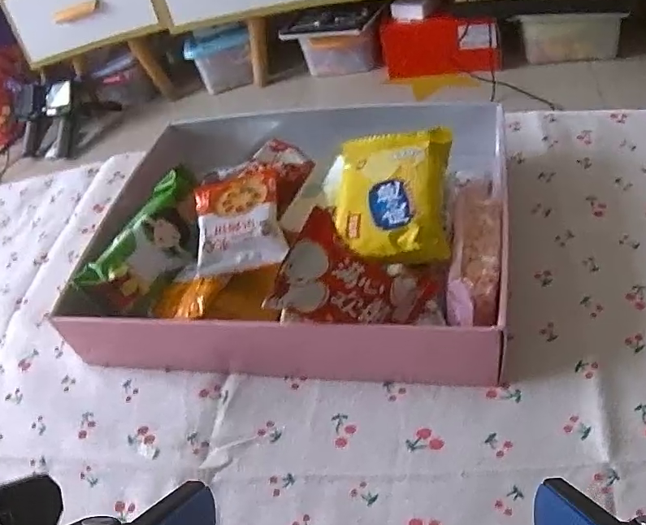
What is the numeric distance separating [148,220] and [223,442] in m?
0.138

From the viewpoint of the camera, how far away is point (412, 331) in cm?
26.7

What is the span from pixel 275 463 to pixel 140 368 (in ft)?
0.358

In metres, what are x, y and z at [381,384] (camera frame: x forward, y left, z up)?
(0.304, -0.030, -0.062)

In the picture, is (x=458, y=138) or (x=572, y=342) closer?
(x=572, y=342)

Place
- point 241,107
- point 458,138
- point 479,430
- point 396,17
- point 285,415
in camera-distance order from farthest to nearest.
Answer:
point 241,107 → point 396,17 → point 458,138 → point 285,415 → point 479,430

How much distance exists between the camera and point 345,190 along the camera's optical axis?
324 millimetres

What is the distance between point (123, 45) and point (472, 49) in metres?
0.766

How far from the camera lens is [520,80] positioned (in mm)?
1083

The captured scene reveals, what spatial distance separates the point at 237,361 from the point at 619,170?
0.283 meters

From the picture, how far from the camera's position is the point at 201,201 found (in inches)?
13.80

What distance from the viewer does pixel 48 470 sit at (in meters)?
0.307

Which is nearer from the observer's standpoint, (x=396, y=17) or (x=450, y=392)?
(x=450, y=392)

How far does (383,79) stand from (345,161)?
35.73 inches

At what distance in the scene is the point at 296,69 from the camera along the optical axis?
1.293m

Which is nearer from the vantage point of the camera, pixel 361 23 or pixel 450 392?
pixel 450 392

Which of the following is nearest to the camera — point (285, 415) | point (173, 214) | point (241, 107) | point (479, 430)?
point (479, 430)

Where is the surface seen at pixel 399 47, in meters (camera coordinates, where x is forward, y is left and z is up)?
(1.126, -0.140, 0.421)

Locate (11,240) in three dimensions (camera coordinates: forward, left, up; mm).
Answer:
(497, 280, 27)

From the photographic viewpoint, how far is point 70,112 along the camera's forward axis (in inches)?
50.16

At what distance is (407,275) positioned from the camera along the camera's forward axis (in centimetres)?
29.5

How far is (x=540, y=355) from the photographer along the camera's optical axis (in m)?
0.293

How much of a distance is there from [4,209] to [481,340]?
1.581 feet
